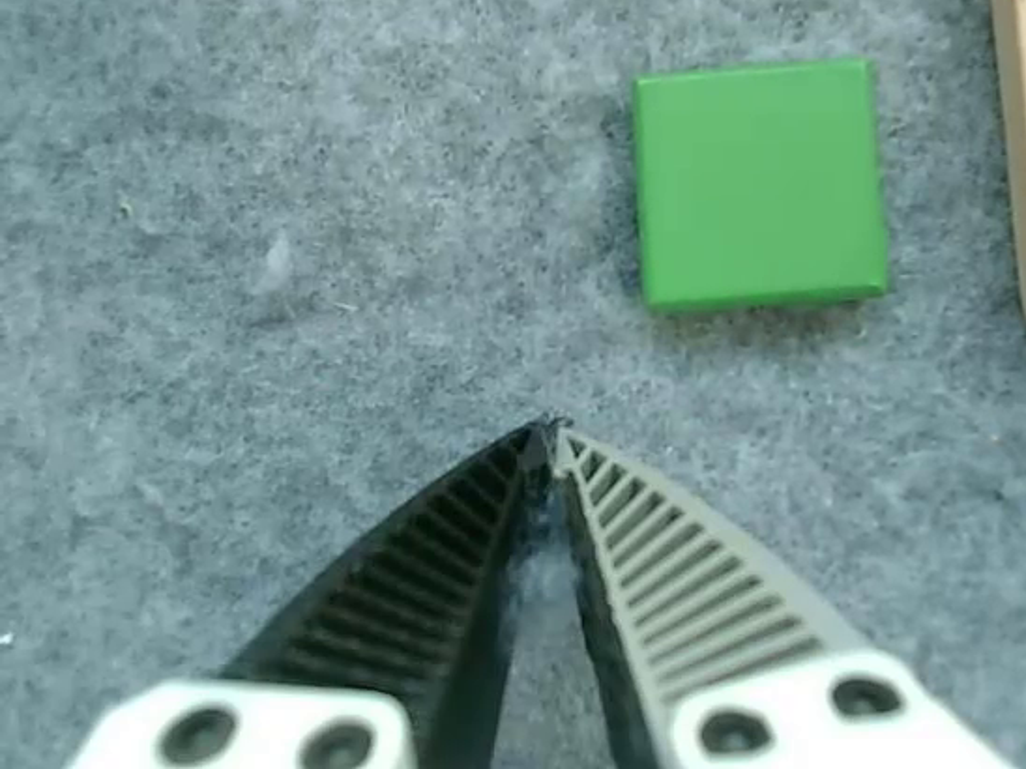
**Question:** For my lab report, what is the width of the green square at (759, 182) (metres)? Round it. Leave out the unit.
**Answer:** 0.03

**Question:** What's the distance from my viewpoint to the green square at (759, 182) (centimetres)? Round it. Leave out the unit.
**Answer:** 12

